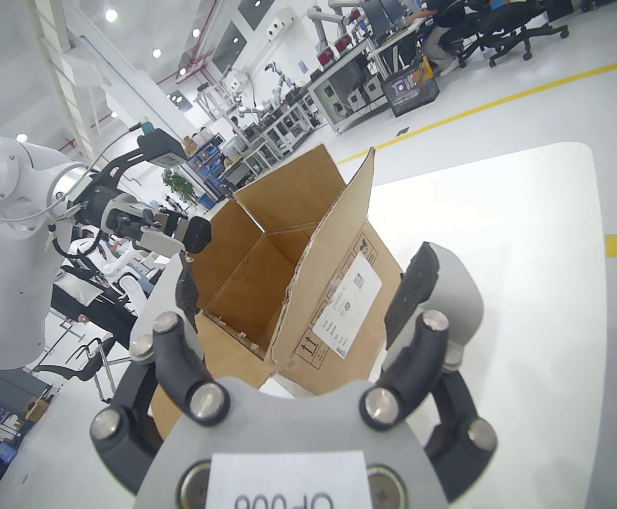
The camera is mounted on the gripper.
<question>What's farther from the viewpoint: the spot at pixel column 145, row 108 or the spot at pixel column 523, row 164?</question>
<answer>The spot at pixel column 145, row 108.</answer>
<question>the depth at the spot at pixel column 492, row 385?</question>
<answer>About 25 centimeters.</answer>
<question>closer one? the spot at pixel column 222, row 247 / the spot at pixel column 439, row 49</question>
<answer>The spot at pixel column 222, row 247.</answer>
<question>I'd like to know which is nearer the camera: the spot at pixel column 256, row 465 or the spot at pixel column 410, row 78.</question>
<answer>The spot at pixel column 256, row 465.</answer>
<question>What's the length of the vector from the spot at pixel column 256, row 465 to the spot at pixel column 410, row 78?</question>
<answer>About 346 centimeters.</answer>
